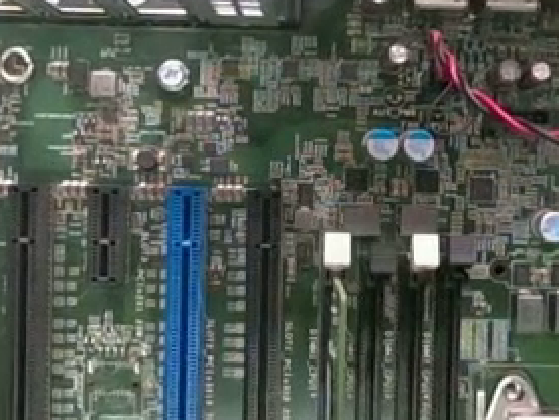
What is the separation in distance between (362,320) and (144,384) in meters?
0.06

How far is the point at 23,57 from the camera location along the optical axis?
213mm

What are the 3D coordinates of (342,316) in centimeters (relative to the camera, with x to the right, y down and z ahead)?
(1.5, 2.4, 18.5)

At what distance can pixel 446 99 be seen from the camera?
0.21m

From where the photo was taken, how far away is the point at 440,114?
212 millimetres

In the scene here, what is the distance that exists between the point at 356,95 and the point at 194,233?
56 millimetres

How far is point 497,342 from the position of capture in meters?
0.21

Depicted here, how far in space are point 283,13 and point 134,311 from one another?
0.288 feet

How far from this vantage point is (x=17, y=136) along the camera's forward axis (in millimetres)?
214

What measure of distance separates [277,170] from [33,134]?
6.6 cm

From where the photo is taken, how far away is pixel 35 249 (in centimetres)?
21.3

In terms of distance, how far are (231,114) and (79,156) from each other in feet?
0.14

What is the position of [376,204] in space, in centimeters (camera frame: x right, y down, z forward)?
(2.6, -0.1, 21.2)

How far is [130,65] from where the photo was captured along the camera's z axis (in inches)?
8.38

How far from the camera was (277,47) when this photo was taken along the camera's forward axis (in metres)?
0.21

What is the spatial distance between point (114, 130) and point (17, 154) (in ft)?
0.09

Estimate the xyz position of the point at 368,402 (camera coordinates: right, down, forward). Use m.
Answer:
(0.024, 0.051, 0.214)

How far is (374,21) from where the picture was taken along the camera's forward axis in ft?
0.69
